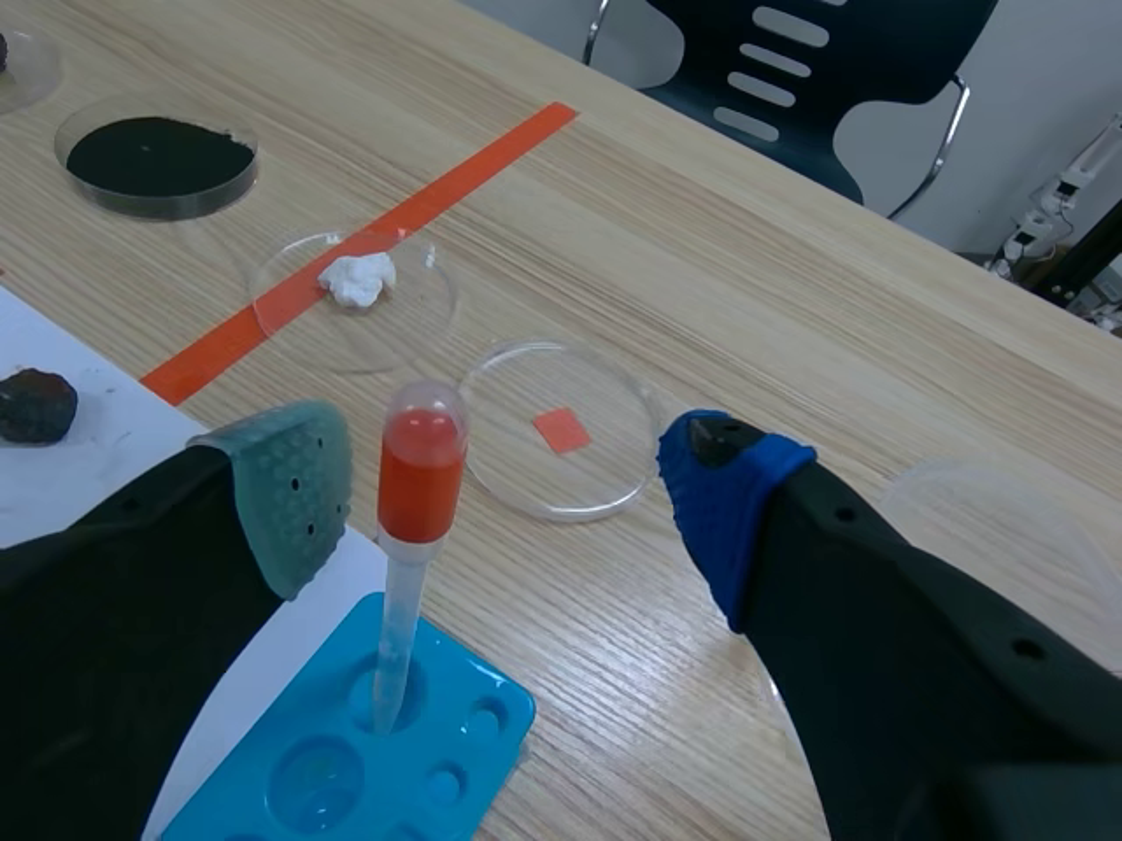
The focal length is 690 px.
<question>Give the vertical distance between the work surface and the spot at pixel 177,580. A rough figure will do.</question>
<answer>About 145 millimeters</answer>
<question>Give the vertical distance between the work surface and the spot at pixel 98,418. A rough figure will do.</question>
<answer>About 0 millimeters</answer>
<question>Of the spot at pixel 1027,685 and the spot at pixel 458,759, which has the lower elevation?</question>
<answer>The spot at pixel 458,759</answer>
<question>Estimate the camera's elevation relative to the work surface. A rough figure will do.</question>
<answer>About 240 millimeters</answer>
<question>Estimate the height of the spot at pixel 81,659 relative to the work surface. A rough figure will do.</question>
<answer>About 154 millimeters</answer>
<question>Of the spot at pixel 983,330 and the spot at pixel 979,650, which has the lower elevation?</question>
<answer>The spot at pixel 983,330</answer>
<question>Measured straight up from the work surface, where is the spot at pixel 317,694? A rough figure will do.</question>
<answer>About 73 millimeters</answer>
